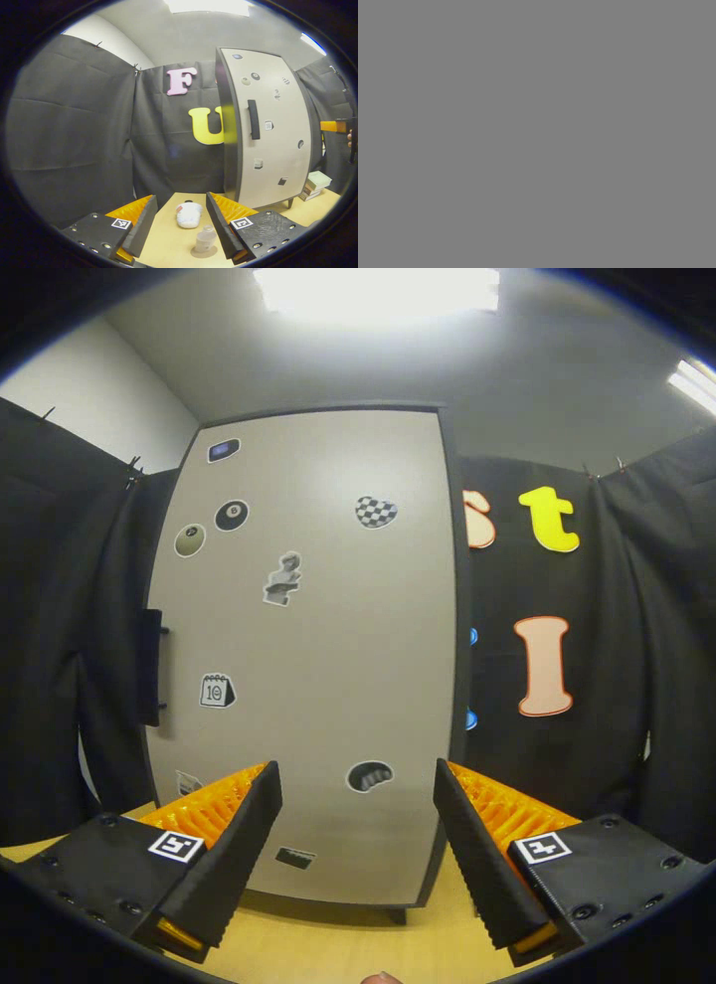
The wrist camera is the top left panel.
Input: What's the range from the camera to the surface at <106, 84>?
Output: around 767 mm
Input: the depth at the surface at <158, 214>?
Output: around 509 mm
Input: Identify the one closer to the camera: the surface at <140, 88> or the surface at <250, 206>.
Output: the surface at <250, 206>
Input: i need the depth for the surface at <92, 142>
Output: around 610 mm
